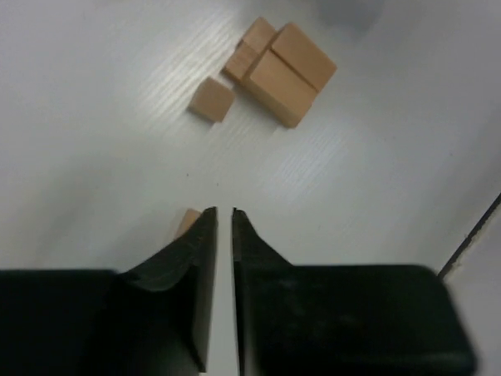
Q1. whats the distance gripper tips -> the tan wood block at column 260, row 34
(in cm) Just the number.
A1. 16.4

